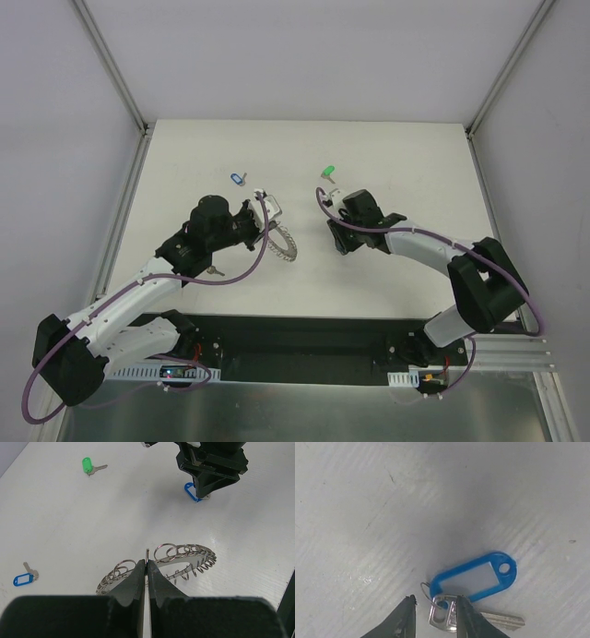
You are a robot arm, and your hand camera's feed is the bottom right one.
**Question:** do i go right to grab the blade near 505,621?
a: No
b: Yes
**Answer:** b

**Question:** How far is the blue tag near 474,575 from my fingertips?
a: 4.1 in
b: 2.8 in
c: 1.9 in
d: 1.3 in
**Answer:** d

**Question:** I need the approach-axis distance from the fingertips to the blade near 505,621.
**Answer:** 0.3 in

